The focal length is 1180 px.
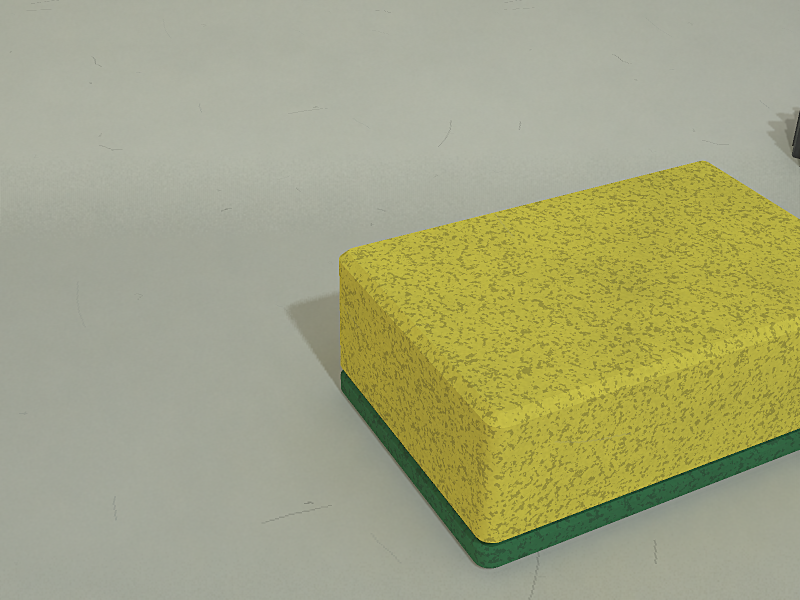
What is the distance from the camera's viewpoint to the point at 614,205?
0.282m

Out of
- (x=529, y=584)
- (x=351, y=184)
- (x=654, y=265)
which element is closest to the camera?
(x=529, y=584)

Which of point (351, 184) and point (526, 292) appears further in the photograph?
point (351, 184)

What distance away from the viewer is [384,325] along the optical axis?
0.249 metres

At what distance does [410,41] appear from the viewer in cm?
47.5

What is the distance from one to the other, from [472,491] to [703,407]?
0.169 feet

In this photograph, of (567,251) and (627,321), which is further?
(567,251)

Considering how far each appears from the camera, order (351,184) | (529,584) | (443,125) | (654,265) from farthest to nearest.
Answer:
(443,125) → (351,184) → (654,265) → (529,584)

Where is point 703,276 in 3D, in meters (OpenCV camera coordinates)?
(0.066, -0.005, 0.256)

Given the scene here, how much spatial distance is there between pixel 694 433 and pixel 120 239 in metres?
0.178

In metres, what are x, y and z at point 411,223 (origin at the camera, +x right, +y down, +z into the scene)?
(0.003, -0.023, 0.352)

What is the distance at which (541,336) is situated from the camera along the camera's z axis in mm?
236

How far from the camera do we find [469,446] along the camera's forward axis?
0.225 meters

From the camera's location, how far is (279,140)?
398 mm

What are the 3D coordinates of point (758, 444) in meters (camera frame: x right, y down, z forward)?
(0.079, 0.032, 0.261)

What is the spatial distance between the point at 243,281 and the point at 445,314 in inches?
3.83

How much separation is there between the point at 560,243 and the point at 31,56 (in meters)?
0.271

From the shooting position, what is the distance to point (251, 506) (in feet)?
0.822

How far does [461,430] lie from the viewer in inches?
8.93

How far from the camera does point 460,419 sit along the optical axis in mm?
226

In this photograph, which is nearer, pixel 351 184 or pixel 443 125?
pixel 351 184

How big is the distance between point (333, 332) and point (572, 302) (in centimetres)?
7.9

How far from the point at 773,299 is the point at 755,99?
204mm
